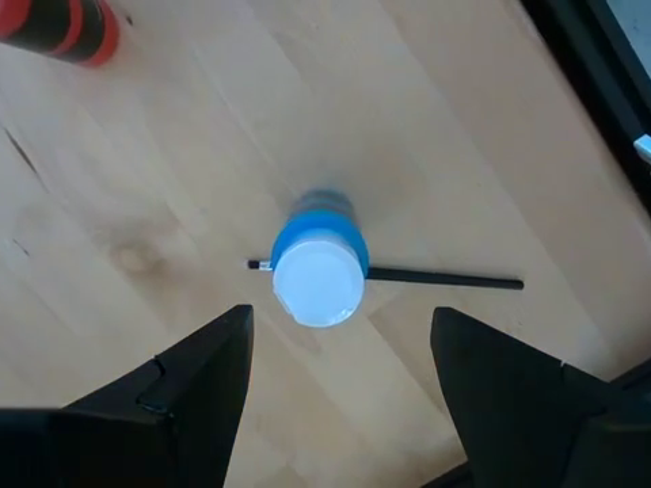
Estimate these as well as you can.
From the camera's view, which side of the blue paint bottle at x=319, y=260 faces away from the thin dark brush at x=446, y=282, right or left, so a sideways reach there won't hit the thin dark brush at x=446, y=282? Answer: left
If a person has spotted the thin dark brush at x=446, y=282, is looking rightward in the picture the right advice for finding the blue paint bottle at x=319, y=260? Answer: no
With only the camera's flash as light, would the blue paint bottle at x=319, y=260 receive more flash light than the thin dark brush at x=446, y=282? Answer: yes
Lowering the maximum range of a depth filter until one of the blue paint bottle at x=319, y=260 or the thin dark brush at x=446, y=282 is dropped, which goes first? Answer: the thin dark brush
